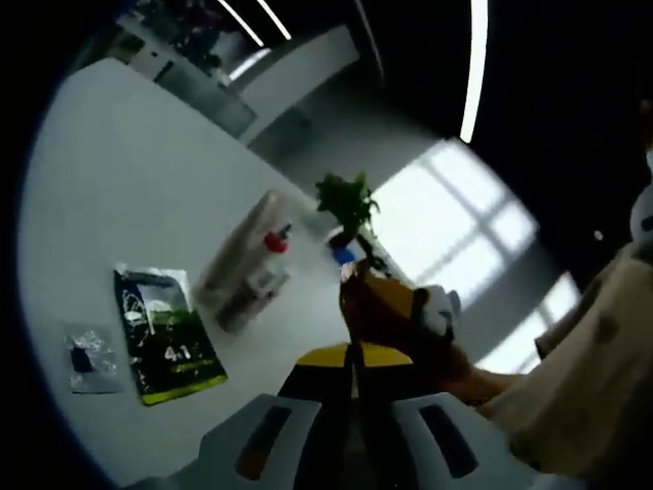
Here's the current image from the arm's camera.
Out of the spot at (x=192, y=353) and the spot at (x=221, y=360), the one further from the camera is the spot at (x=221, y=360).
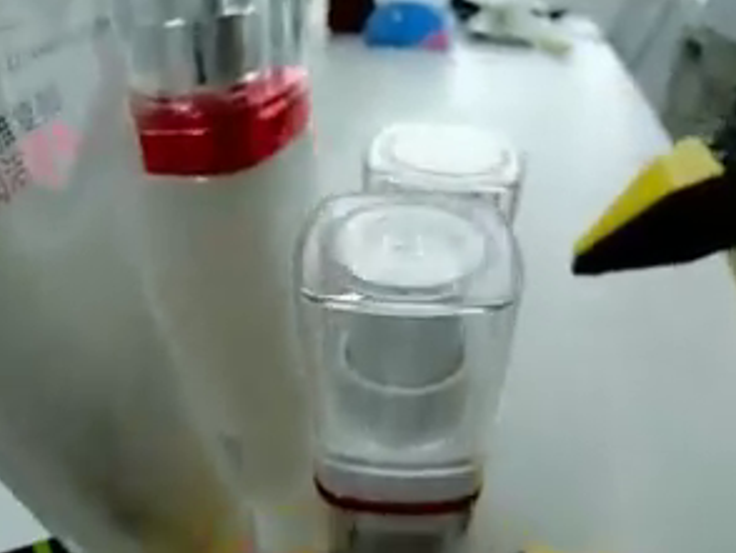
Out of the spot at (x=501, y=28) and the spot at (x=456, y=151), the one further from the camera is the spot at (x=501, y=28).
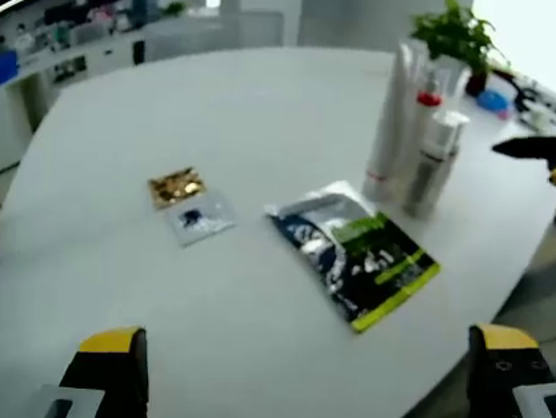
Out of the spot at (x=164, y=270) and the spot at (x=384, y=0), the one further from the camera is the spot at (x=384, y=0).
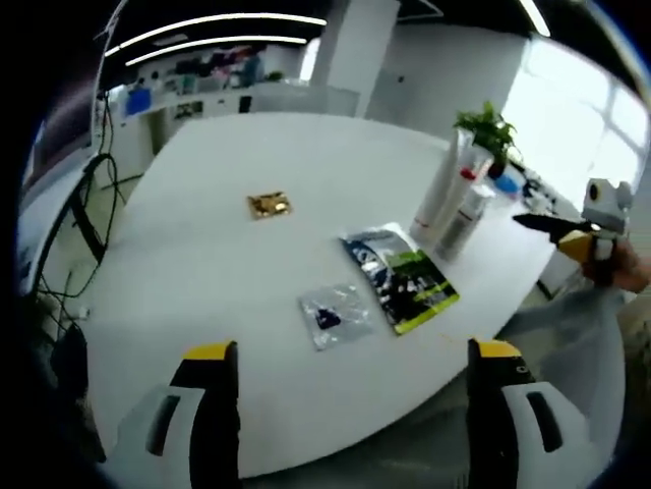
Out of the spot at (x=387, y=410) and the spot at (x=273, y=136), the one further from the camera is the spot at (x=273, y=136).
